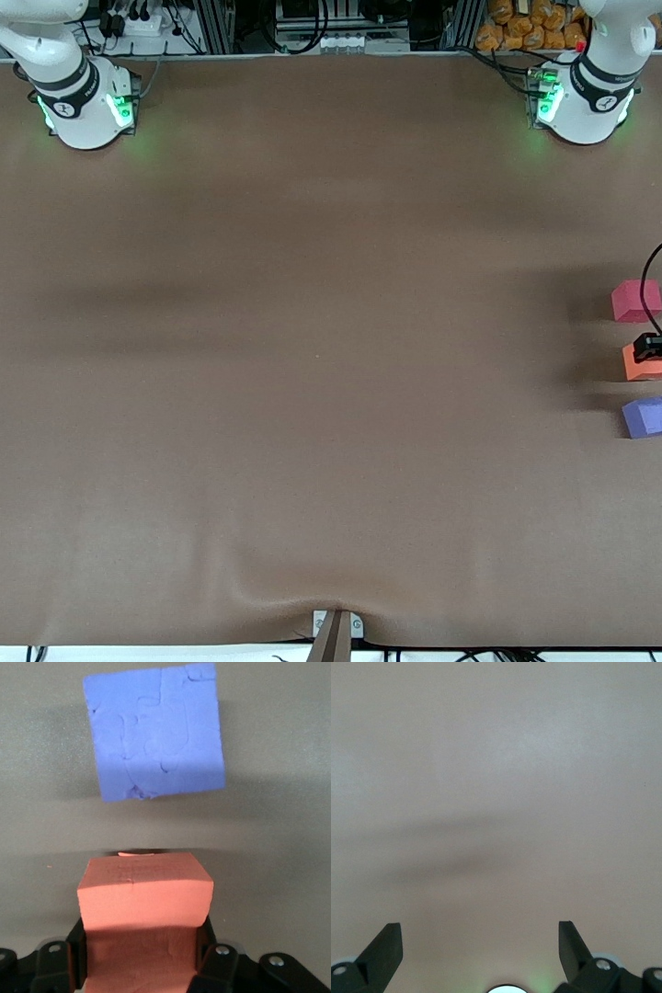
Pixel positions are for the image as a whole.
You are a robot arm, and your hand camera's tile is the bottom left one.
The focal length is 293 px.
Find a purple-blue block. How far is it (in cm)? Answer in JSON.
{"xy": [154, 730], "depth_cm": 13.8}
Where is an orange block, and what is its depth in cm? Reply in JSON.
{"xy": [145, 893], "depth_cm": 12.9}
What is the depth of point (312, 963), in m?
0.23
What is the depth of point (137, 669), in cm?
18.7
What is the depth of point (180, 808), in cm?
20.4
